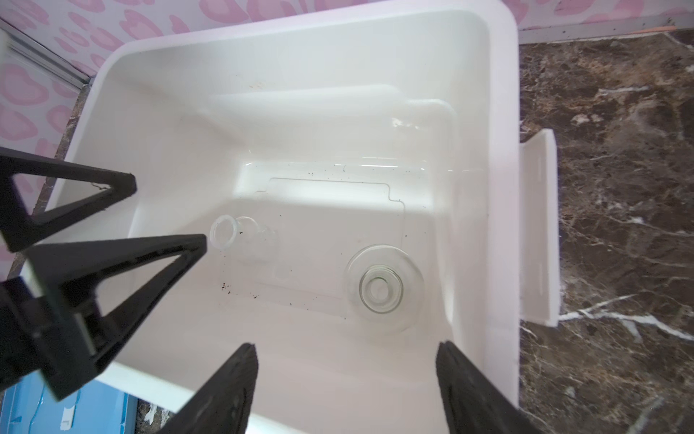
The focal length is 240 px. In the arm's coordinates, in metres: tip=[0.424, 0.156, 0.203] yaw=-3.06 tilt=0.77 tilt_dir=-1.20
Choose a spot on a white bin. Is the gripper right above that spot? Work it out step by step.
White bin: pixel (333, 124)
Going straight down, the gripper lands at: (388, 311)
Offset right in the image: about -0.037 m
Offset up in the image: about 0.174 m
Image right, in the arm's axes = (cos(yaw), sin(yaw)) = (cos(-3.06), sin(-3.06)) = (-0.997, -0.082)
Image up, in the arm's axes = (-sin(yaw), cos(yaw)) = (0.082, -0.997)
Move = offset right * image right + offset up * image up = -0.037 * (-0.997, -0.082) + 0.174 * (0.082, -0.997) = (0.051, -0.170) m
Goal = tip + move = (0.424, 0.156) + (0.051, -0.170) = (0.475, -0.014) m
Length of the move = sqrt(0.051^2 + (-0.170)^2) = 0.177 m
Lined up (within 0.02 m)? 0.177 >= 0.02, so no
